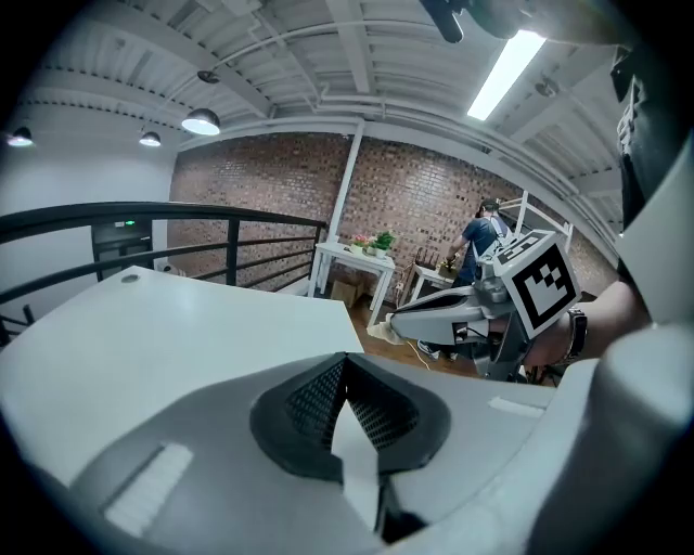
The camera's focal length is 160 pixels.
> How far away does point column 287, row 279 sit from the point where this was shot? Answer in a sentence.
In this image, the depth of point column 287, row 279 is roughly 269cm.
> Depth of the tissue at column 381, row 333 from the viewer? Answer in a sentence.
The camera is separated from the tissue at column 381, row 333 by 20cm.
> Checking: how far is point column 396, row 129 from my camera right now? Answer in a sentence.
Point column 396, row 129 has a depth from the camera of 184cm.
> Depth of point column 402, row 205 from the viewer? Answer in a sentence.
From where the picture was taken, point column 402, row 205 is about 211cm away.
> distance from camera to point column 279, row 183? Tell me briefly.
Point column 279, row 183 lies at roughly 243cm from the camera.
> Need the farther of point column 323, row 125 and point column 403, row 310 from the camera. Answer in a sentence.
Between point column 403, row 310 and point column 323, row 125, the one that lies farther from the camera is point column 323, row 125.
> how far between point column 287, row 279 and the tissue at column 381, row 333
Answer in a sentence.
Between point column 287, row 279 and the tissue at column 381, row 333, the distance is 270cm.
